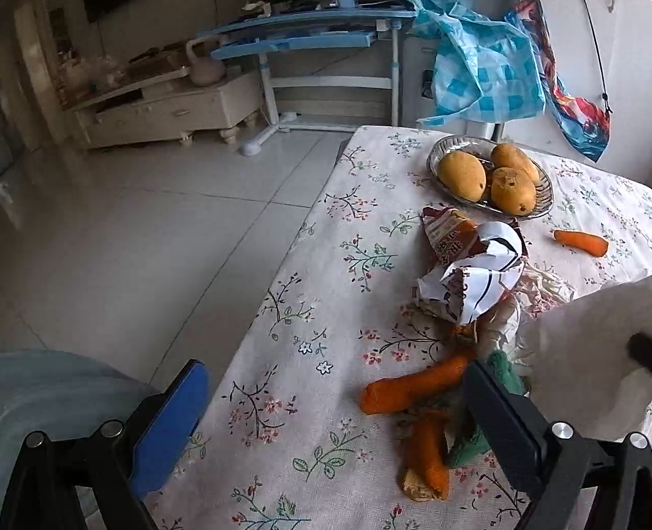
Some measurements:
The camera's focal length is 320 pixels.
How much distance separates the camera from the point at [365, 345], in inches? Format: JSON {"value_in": 7.7}
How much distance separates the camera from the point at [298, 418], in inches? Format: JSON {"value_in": 6.5}
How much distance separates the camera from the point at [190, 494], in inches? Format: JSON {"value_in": 5.4}
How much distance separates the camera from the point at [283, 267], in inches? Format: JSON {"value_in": 9.9}
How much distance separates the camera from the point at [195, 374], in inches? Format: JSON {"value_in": 3.8}
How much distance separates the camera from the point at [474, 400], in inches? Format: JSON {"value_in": 3.6}
